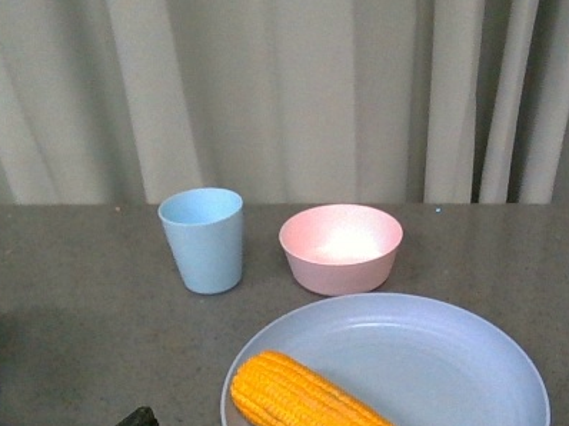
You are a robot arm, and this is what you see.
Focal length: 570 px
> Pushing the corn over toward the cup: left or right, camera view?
Left.
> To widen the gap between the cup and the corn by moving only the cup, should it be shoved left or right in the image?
Left.
